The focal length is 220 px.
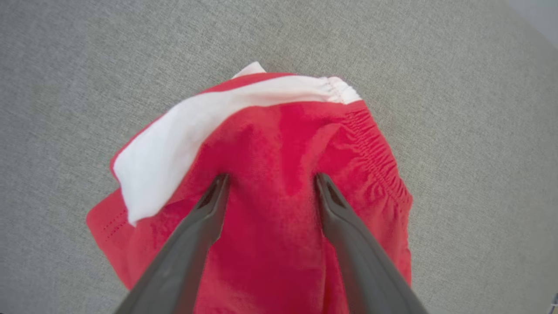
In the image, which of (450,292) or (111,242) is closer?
(111,242)

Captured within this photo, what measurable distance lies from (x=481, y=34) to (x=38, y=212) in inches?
14.45

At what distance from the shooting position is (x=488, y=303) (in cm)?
19.2

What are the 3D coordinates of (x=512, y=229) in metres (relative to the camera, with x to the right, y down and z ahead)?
(0.225, 0.071, 0.192)

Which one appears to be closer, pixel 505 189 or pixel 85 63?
pixel 85 63

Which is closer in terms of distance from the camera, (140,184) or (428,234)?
(140,184)

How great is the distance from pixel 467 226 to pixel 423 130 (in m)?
0.10

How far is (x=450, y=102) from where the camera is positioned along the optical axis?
17.0 cm

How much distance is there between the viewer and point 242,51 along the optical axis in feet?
0.45

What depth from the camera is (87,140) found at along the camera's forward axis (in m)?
0.12

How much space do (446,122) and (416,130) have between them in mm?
31

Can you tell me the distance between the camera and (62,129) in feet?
0.40

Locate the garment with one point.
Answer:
[279,131]

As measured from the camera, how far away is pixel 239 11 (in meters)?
0.14

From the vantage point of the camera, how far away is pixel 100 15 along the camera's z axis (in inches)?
4.76

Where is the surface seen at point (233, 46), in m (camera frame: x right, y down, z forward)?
(-0.028, -0.069, 0.135)

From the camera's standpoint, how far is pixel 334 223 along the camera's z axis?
0.08 metres
